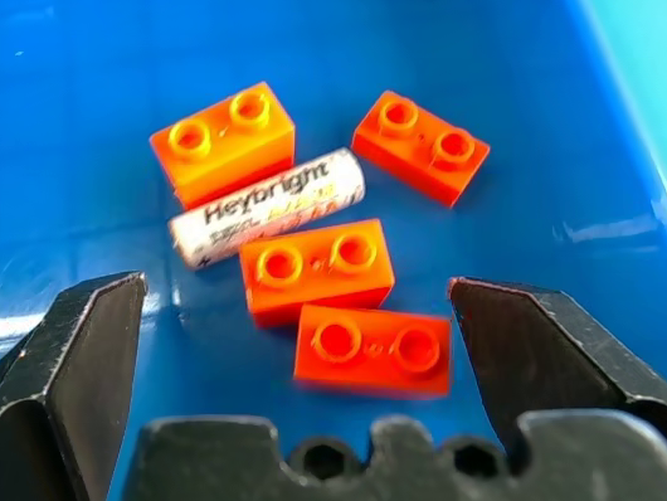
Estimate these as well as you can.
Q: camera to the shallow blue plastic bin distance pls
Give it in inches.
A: Roughly 5.8 in.
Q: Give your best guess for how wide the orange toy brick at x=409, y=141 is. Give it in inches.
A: Around 0.7 in, I'd say.
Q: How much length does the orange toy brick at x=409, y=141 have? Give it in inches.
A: around 1.2 in
